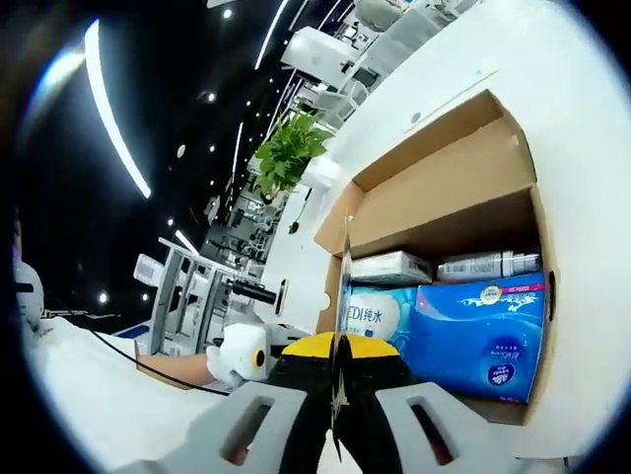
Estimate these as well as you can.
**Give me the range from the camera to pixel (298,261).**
84cm

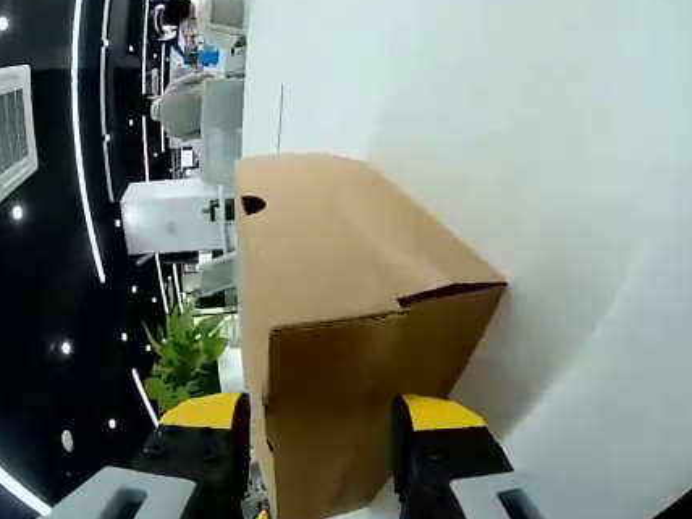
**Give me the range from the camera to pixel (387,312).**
10cm

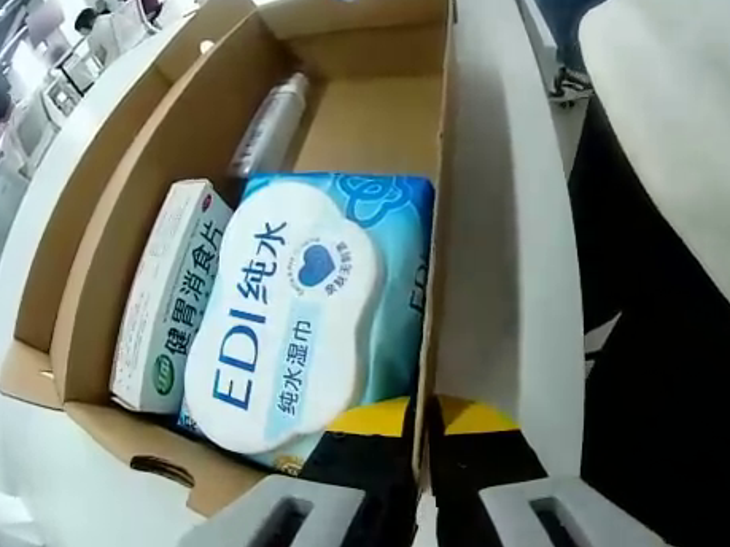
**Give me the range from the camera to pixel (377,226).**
13cm

